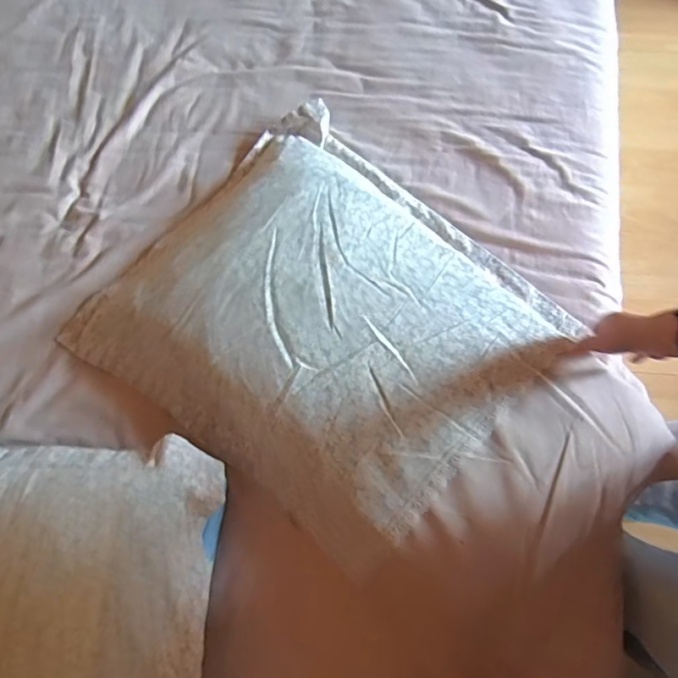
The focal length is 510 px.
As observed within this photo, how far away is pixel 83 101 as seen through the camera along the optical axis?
928mm

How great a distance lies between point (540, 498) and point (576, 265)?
355mm

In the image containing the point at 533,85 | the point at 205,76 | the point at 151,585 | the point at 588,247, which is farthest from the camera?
the point at 205,76

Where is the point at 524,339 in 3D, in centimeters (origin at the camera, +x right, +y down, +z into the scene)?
(25.1, 0.1, 66.3)

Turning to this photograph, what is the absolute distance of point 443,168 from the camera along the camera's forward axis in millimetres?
815

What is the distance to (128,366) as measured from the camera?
76.0 centimetres

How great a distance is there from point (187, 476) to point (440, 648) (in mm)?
395

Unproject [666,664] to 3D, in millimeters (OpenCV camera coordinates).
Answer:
(404, 402, 561)

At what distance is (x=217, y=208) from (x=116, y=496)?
16.76 inches

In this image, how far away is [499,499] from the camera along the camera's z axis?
1.951ft

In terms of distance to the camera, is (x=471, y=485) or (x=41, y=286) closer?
(x=471, y=485)

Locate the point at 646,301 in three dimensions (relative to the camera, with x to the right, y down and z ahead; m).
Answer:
(0.747, -0.090, 1.165)

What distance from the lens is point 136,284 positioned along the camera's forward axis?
2.503 ft

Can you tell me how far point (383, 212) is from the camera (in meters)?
0.750

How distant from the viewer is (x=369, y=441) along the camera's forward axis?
62.5 centimetres

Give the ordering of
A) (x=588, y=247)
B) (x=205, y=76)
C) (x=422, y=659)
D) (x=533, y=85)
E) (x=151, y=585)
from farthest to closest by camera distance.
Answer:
(x=205, y=76) → (x=533, y=85) → (x=588, y=247) → (x=422, y=659) → (x=151, y=585)

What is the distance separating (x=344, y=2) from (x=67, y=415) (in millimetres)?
787

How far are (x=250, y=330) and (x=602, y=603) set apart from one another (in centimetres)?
59.1

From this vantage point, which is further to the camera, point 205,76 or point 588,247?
point 205,76

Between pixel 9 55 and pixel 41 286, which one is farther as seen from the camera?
pixel 9 55

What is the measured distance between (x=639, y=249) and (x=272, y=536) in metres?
1.124

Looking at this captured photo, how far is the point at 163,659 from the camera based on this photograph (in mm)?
555

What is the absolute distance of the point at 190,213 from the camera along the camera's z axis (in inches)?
32.60
